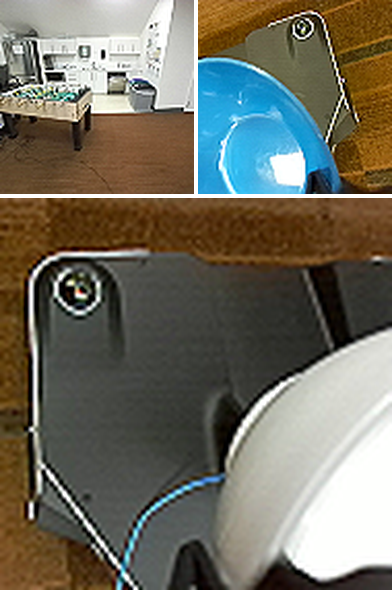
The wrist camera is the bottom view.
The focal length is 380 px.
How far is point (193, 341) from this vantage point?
46.6 cm

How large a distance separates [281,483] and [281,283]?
48.8 centimetres

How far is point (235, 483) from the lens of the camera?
0.143 metres

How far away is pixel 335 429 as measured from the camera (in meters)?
0.118

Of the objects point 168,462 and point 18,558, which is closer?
point 168,462

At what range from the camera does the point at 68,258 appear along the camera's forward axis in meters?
0.435

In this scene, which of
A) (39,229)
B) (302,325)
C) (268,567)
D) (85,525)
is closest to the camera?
(268,567)

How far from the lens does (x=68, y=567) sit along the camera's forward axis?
645 mm

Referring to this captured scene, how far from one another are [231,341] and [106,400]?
181 millimetres

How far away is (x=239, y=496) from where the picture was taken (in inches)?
5.32

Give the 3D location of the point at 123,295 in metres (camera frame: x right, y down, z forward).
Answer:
(-0.088, -0.118, 0.447)

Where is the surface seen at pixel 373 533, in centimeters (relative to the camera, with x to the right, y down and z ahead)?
(6.6, 5.3, 15.1)

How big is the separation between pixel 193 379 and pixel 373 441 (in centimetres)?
31.7

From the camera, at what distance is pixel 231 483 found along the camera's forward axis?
0.488ft

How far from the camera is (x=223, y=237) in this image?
0.819 m

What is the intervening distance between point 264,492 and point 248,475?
0.013m

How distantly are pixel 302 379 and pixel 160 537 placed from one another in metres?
0.286

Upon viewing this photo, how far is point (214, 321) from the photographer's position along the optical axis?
1.589ft

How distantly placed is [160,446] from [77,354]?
0.461ft

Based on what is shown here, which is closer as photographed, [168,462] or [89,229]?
[168,462]

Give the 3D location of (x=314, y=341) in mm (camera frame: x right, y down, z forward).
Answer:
(165, -74, 555)

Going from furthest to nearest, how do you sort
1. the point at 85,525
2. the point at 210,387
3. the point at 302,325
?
the point at 302,325
the point at 210,387
the point at 85,525
